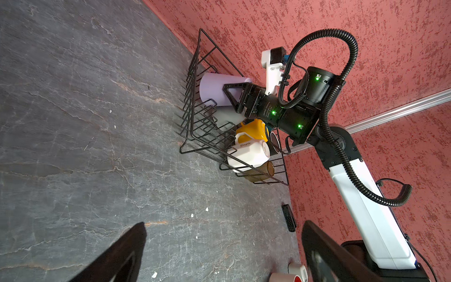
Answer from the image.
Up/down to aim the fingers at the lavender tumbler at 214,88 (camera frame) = up
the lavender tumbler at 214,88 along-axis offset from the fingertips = 35.8 centimeters
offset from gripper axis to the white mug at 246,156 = 6.9 centimeters right / 15.3 centimeters down
